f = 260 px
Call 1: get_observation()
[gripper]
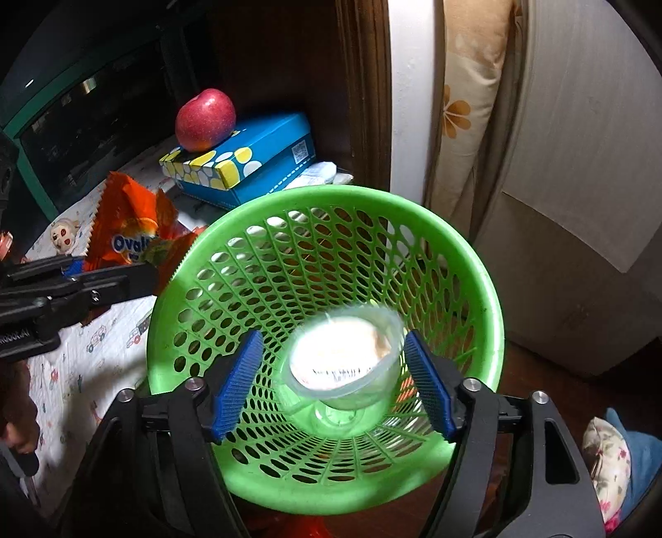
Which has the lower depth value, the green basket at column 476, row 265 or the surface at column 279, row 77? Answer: green basket at column 476, row 265
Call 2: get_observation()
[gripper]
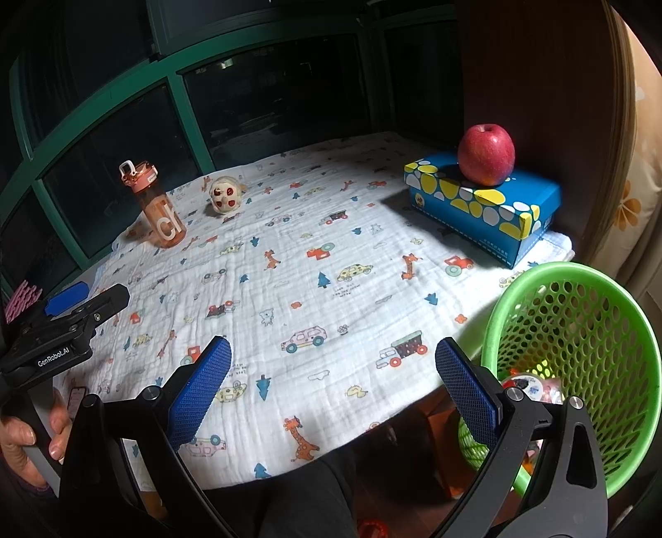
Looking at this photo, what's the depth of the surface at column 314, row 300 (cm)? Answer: 32.9
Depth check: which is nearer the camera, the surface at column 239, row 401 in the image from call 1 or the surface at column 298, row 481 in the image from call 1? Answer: surface at column 239, row 401 in the image from call 1
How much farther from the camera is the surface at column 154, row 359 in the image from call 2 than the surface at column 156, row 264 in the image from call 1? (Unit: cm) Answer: 18.6
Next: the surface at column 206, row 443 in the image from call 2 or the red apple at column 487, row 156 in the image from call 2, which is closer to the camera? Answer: surface at column 206, row 443 in the image from call 2
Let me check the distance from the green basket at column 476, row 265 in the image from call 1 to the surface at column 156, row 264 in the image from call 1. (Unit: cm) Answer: 20.9
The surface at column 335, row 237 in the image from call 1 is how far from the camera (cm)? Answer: 28.0
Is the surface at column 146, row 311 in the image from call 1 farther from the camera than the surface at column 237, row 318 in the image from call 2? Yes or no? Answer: no
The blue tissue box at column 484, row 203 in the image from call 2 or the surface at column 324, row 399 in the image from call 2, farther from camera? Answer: blue tissue box at column 484, row 203 in the image from call 2
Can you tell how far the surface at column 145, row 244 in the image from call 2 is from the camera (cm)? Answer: 55.2
